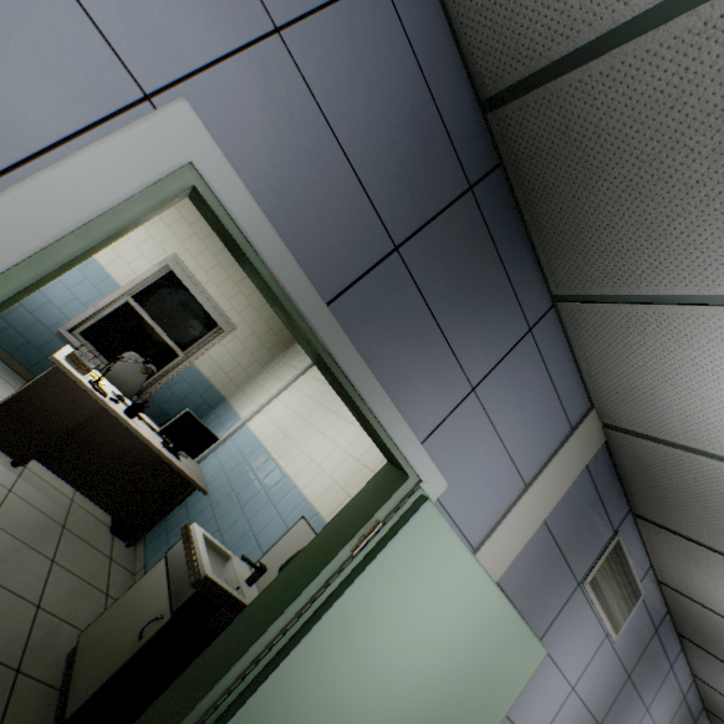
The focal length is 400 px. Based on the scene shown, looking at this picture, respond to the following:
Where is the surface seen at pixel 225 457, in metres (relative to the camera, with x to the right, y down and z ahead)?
(-1.59, 1.12, 4.71)

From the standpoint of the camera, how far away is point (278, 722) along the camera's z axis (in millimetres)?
1591

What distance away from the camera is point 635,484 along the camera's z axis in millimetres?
2697

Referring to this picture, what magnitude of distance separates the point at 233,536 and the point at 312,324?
2.66 meters

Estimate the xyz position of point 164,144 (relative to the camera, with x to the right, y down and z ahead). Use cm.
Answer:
(-58, -64, 120)

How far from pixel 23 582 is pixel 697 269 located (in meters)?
4.03

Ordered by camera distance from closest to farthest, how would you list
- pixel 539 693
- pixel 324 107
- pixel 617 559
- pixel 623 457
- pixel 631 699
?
pixel 324 107
pixel 623 457
pixel 539 693
pixel 617 559
pixel 631 699

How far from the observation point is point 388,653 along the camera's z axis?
1.80 metres

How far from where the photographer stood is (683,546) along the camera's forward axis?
275cm

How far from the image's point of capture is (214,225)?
1.44 meters

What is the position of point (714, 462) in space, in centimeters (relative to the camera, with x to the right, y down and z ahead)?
(187, 53, 204)

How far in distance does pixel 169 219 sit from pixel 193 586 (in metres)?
5.03

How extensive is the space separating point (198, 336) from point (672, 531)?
19.9ft

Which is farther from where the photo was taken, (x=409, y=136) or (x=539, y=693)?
(x=539, y=693)

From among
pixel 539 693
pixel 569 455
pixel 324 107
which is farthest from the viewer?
pixel 539 693

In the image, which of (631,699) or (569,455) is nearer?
(569,455)

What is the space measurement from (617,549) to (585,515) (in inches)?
24.5

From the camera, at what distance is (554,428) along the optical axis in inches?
93.4

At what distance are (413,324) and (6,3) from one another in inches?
59.6

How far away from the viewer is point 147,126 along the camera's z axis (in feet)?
3.87

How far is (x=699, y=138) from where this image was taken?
1240 mm

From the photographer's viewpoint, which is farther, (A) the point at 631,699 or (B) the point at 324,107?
(A) the point at 631,699

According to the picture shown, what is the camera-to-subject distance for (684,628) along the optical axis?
11.8 feet
